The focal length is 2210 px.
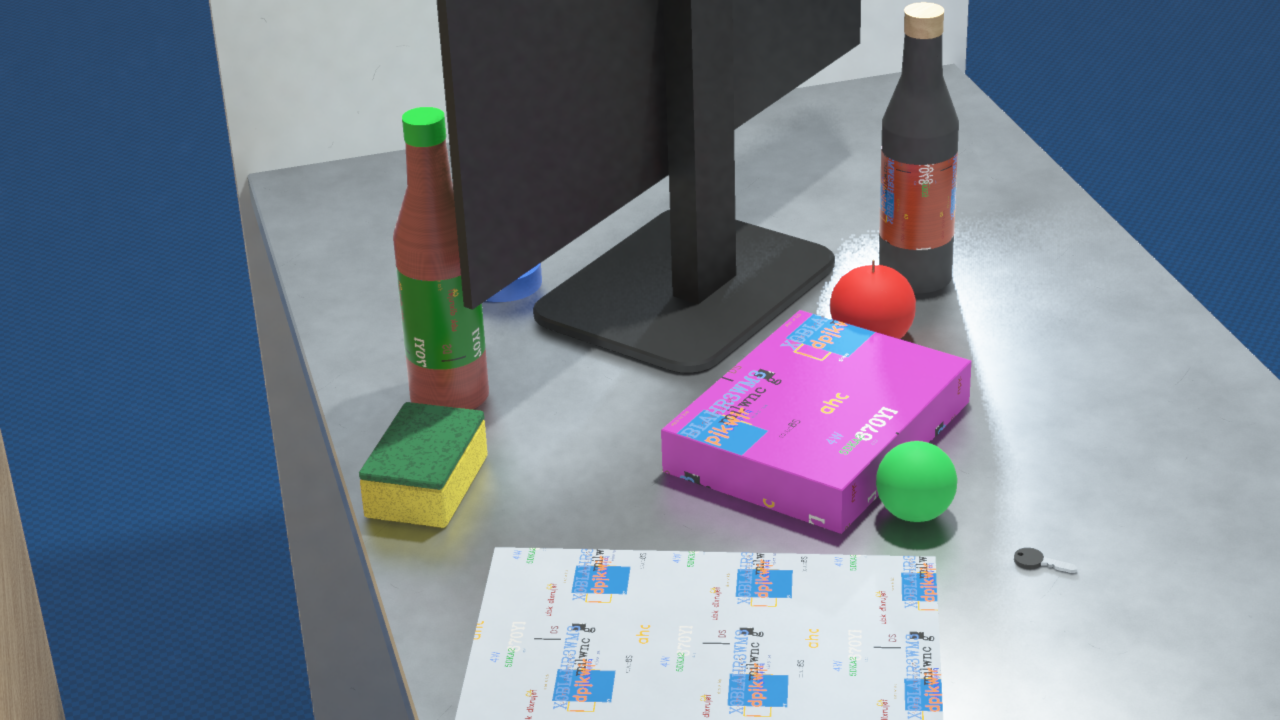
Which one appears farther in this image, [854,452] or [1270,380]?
[1270,380]

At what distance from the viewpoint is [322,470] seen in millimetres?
2181

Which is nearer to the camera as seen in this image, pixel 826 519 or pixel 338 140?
pixel 826 519

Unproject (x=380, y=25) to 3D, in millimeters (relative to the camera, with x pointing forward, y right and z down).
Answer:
(1964, -231, -297)

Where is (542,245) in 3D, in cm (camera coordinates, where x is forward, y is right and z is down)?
(159.4, -7.0, -8.3)

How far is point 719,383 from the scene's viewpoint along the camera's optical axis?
1.60 m

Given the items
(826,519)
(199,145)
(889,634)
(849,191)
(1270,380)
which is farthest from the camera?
(199,145)

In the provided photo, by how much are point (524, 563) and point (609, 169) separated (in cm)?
32.3

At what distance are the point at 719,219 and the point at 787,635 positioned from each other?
439 mm

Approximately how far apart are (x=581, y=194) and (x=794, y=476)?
275 mm

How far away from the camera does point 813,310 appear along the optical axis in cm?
175.7

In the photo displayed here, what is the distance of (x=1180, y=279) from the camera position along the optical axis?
325.4cm

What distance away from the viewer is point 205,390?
3.09 m

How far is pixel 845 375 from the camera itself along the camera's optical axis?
5.259 feet

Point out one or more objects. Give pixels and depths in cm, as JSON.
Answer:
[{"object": "monitor", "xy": [611, 132], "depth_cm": 162.7}, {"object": "ball", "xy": [916, 481], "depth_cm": 147.5}]

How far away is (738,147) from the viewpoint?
6.596 ft

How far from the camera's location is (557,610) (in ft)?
4.72

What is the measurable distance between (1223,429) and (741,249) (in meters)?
0.43
